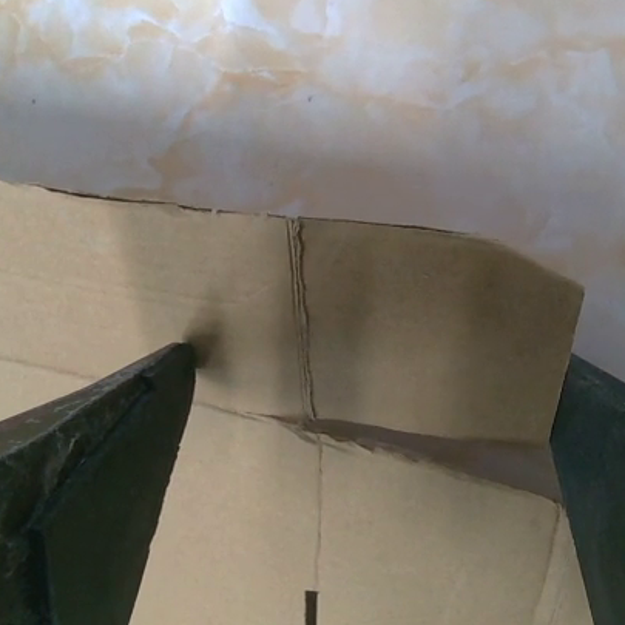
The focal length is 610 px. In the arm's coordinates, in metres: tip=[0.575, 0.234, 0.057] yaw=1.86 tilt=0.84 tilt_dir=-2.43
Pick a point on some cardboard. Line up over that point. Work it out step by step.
Cardboard: pixel (23, 293)
Going straight down, the gripper lands at: (359, 366)
Gap right in the picture ≈ -0.087 m
Gap up in the picture ≈ 0.015 m
Picture right, in the arm's axes = (cos(yaw), sin(yaw)) = (cos(1.86), sin(1.86)) = (-0.285, 0.958)
Picture up, in the arm's axes = (-sin(yaw), cos(yaw)) = (-0.958, -0.285)
Move = gap right × picture right + gap up × picture up = -0.087 × (-0.285, 0.958) + 0.015 × (-0.958, -0.285) = (0.010, -0.088) m
Target = tip + move = (0.575, 0.234) + (0.010, -0.088) = (0.585, 0.146) m
Length of the move = √(0.010² + (-0.088)²) = 0.089 m
Already lined up (within 0.02 m)? 0.089 ≥ 0.02, so no
